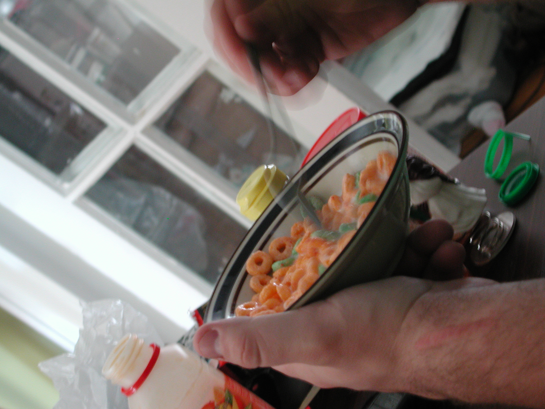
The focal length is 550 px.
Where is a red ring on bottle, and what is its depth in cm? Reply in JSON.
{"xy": [144, 373], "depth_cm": 38.8}
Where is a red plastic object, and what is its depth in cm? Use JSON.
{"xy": [335, 130], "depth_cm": 51.0}
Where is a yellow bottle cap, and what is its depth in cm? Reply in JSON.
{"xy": [260, 190], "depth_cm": 46.1}
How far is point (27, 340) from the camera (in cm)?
69.1
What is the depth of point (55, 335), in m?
0.714
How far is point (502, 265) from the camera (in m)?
0.386
